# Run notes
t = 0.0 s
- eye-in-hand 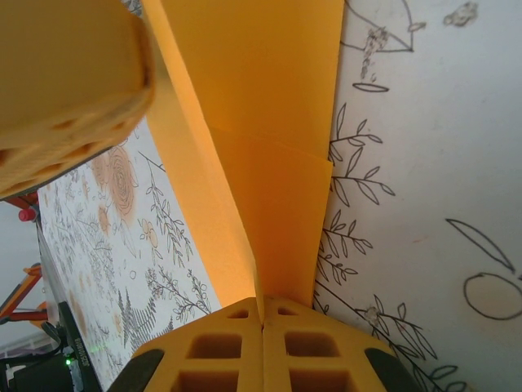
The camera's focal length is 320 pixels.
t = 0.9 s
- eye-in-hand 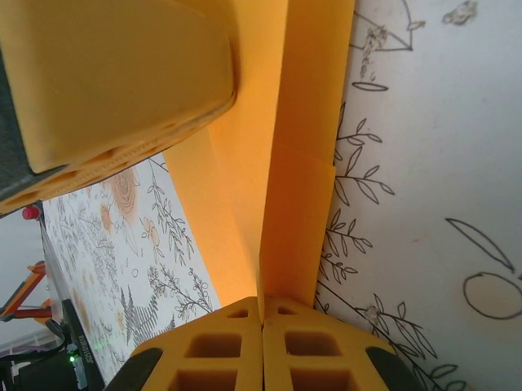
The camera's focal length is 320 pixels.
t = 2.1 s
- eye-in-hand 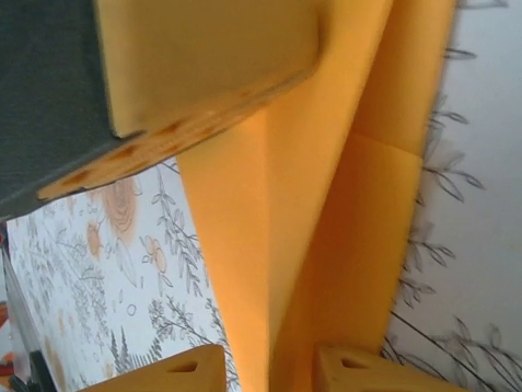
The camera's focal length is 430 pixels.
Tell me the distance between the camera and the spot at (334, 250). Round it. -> About 9 cm
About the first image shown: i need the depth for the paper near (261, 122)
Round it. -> About 7 cm
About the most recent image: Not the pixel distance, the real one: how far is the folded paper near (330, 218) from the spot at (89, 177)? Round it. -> About 5 cm
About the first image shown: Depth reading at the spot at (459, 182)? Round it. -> About 5 cm
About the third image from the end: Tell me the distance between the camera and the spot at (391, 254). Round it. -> About 7 cm
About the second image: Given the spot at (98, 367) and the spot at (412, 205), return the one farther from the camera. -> The spot at (98, 367)
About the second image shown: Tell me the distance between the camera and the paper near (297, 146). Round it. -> About 7 cm
